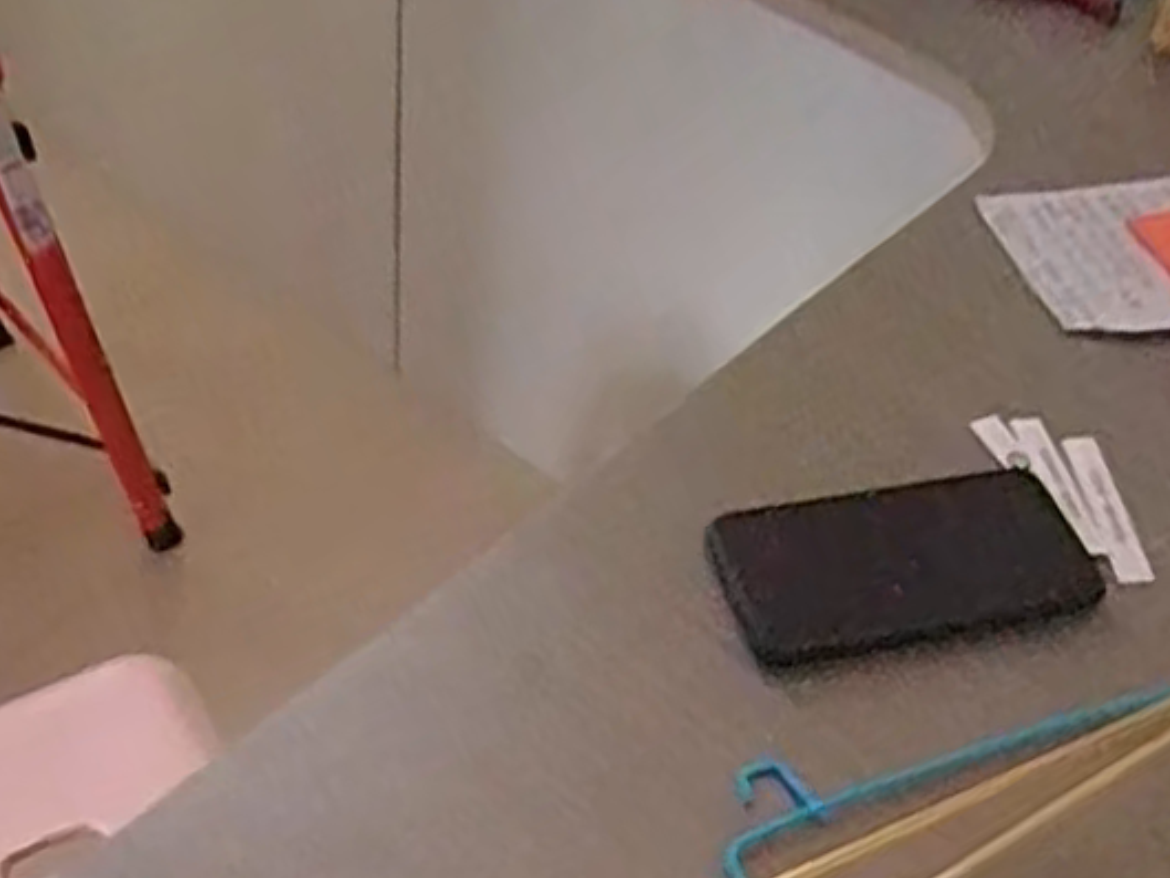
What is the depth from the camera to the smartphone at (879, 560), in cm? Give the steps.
Edges: (723, 600), (1080, 540)
Physical size across the view ≈ 15.3 cm
Size in pixels = √((1080 - 723)² + (600 - 540)²) = 362 px
Focal length ≈ 1430 px
Distance = focal length × physical size / size in pixels = 1430 × 15.3 / 362 = 60.4 cm
